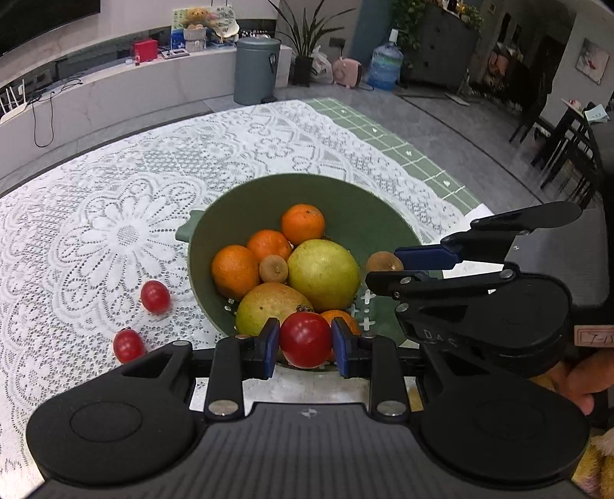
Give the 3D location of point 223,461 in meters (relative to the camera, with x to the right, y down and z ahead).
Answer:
(-0.016, 0.039, 0.042)

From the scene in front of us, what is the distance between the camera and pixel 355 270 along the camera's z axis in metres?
0.26

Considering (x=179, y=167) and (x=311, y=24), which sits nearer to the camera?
(x=179, y=167)

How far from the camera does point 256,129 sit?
19.64 inches

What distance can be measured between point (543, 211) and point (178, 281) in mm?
325

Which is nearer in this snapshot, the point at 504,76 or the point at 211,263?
the point at 211,263

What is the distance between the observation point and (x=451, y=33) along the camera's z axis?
6.534 ft

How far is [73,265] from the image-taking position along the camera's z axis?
26.0 centimetres

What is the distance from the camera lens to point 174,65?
48.12 inches

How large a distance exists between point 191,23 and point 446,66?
8.506 feet

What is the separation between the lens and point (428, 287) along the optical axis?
13.8 centimetres

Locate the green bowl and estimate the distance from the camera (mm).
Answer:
(384, 215), 280 mm

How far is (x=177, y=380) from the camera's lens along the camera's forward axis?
73 mm

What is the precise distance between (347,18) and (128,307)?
256.9 cm

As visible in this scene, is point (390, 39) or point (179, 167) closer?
point (179, 167)

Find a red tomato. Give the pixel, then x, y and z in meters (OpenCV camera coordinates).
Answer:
(305,339), at (-0.001, 0.042, 0.142)

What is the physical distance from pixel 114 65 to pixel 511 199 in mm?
2560

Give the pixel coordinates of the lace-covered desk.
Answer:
[115,184]

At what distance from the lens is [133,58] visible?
3.803 feet

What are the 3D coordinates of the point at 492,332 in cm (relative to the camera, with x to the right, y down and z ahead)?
(6.9, 2.9, 8.8)
